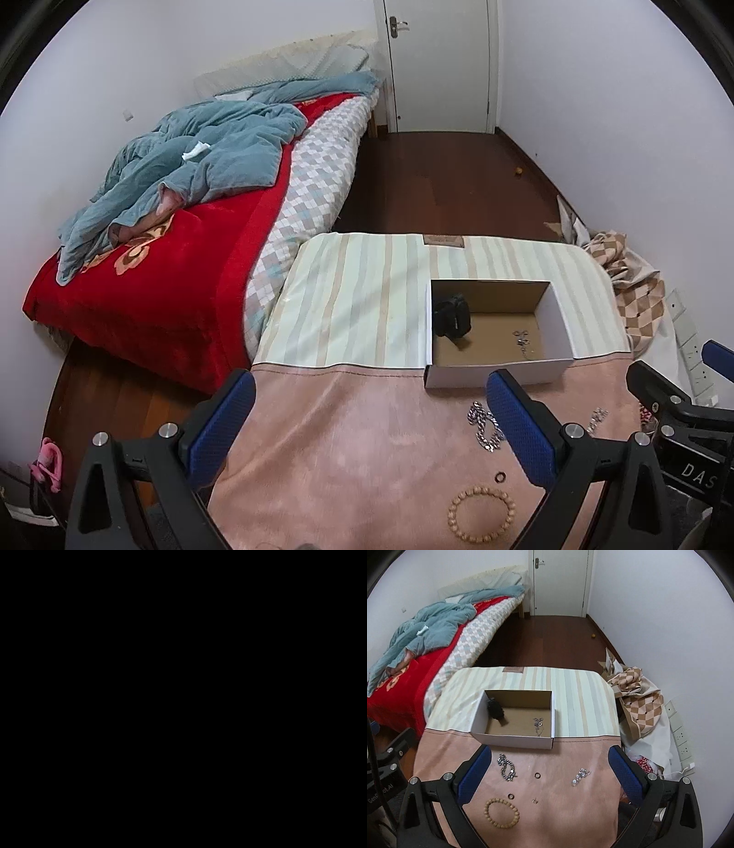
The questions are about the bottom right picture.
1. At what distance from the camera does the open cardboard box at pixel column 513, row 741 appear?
About 28.4 centimeters.
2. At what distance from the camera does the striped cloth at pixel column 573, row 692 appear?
About 42.3 centimeters.
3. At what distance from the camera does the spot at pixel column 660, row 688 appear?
About 69.9 centimeters.
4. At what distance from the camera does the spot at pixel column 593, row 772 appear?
About 28.7 centimeters.
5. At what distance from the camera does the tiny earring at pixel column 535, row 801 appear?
About 24.8 centimeters.
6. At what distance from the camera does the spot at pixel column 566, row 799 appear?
About 25.2 centimeters.
